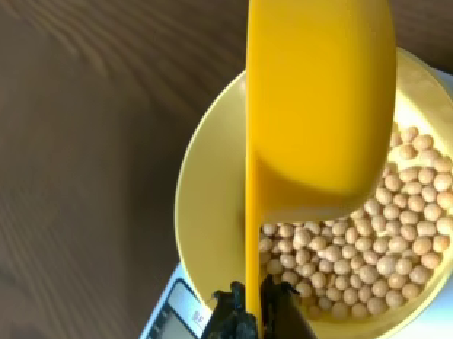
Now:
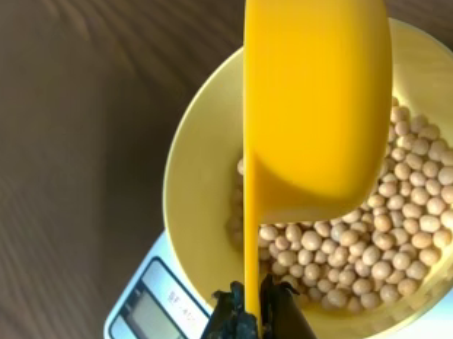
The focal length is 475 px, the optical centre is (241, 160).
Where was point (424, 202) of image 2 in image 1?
[421, 209]
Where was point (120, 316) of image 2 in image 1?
[150, 338]
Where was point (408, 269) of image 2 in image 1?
[411, 274]
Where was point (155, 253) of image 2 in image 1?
[177, 276]
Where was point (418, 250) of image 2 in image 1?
[420, 256]
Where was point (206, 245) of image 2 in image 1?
[217, 264]
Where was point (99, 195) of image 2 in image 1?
[125, 223]
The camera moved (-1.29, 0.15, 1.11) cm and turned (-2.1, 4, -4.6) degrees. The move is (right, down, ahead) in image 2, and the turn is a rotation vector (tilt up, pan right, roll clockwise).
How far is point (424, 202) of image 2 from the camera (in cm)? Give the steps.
Match in image 1: (421, 209)
Lens distortion: small
Without the rotation = (421, 209) rotated by (2.1, -4, 4.6) degrees = (380, 203)
Disparity in x = 380 - 424 = -44 px
Pixels from centre = 380 - 241 = 139 px
Depth = (focal length * move right - pixels from centre * move ahead) / disparity = (475 * (-1.29) - 139 * 1.11) / (-44) = (-612.75 - 154.29) / (-44) = -767.04 / (-44) = 17.4 cm
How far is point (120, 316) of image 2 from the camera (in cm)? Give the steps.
Match in image 1: (150, 338)
Lens distortion: small
Without the rotation = (150, 338) rotated by (2.1, -4, 4.6) degrees = (103, 312)
Disparity in x = 103 - 120 = -17 px
Pixels from centre = 103 - 241 = -138 px
Depth = (focal length * move right - pixels from centre * move ahead) / disparity = (475 * (-1.29) - (-138) * 1.11) / (-17) = (-612.75 - (-153.18)) / (-17) = -459.57 / (-17) = 27.0 cm
